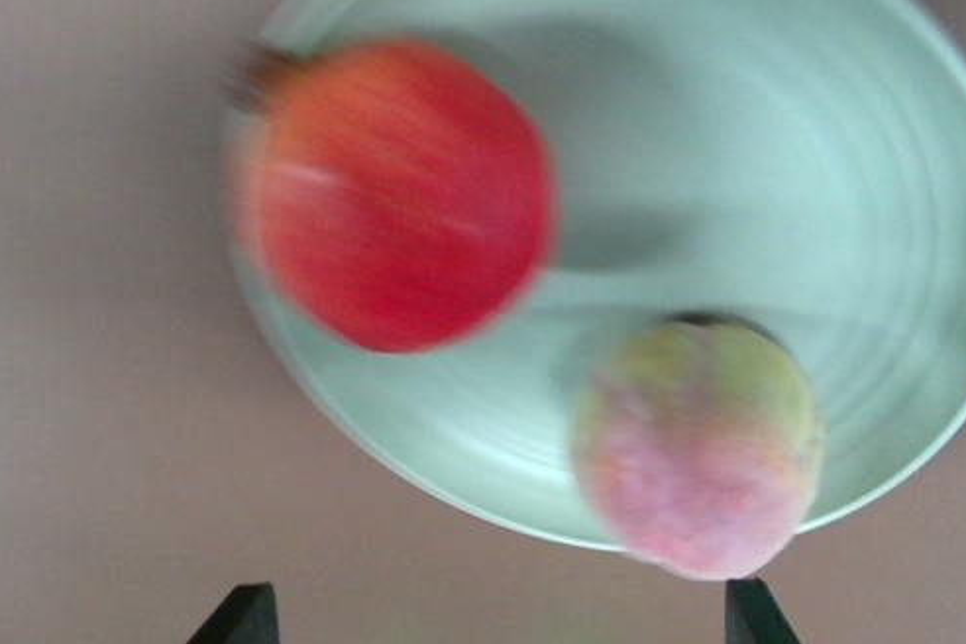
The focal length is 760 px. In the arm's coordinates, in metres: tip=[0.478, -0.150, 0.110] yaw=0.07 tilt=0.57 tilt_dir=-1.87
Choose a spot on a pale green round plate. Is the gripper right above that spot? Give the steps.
Pale green round plate: at (780, 146)
Where the gripper would land: (588, 307)
Offset right in the picture ~ 0.050 m
Offset up in the picture ~ 0.061 m
Picture right, in the arm's axes = (cos(yaw), sin(yaw)) = (cos(0.07), sin(0.07)) = (0.998, 0.070)
Picture up, in the arm's axes = (-sin(yaw), cos(yaw)) = (-0.070, 0.998)
Move = offset right * picture right + offset up * picture up = 0.050 * (0.998, 0.070) + 0.061 * (-0.070, 0.998) = (0.046, 0.064) m
Target = tip + move = (0.478, -0.150) + (0.046, 0.064) = (0.524, -0.086) m
Distance to move = sqrt(0.046**2 + 0.064**2) = 0.079 m
Lined up (within 0.02 m)? 0.079 >= 0.02, so no
